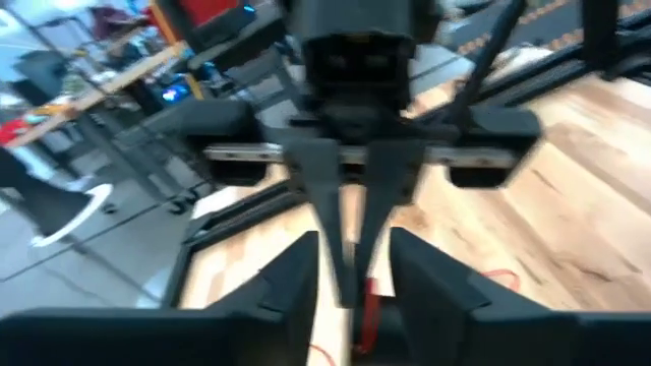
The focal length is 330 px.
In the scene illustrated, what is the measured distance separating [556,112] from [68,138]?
3635mm

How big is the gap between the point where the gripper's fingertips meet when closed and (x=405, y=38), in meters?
0.090

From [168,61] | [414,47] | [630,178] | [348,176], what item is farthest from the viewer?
[168,61]

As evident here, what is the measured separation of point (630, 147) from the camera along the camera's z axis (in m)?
0.358

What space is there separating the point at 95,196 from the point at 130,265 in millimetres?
895

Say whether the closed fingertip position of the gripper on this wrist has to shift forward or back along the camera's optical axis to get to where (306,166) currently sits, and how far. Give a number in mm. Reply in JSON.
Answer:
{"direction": "forward", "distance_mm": 51}

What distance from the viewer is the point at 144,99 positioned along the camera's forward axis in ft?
7.456

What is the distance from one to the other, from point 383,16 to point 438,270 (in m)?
0.107

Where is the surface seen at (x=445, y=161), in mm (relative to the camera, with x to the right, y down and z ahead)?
(64, -14, 182)

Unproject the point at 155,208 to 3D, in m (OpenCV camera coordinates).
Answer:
(-1.494, 0.196, 2.830)

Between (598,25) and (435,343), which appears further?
(598,25)

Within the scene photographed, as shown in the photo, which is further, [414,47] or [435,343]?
[414,47]

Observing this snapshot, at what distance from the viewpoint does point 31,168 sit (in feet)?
4.678

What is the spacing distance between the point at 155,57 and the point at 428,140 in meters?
2.097

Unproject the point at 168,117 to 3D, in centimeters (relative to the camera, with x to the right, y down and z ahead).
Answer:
(-102.6, -44.2, 210.4)

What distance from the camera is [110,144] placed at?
2160mm

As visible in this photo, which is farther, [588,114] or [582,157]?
[588,114]

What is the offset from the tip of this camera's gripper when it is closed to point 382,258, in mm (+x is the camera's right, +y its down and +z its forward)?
(57, 70, 294)

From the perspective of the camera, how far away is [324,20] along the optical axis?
140 mm

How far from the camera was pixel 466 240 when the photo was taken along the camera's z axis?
369 mm

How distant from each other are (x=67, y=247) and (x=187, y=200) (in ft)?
4.744

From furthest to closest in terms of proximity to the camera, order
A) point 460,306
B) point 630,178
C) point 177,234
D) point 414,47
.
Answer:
point 177,234 → point 630,178 → point 414,47 → point 460,306

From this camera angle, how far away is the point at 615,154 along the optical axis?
36.1 centimetres

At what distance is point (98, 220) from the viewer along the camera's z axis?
326.3 cm

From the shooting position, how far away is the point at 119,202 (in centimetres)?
333.5

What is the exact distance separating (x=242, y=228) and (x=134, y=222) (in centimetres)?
270.1

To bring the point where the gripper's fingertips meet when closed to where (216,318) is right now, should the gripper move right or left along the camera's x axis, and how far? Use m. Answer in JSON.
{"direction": "left", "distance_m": 0.022}
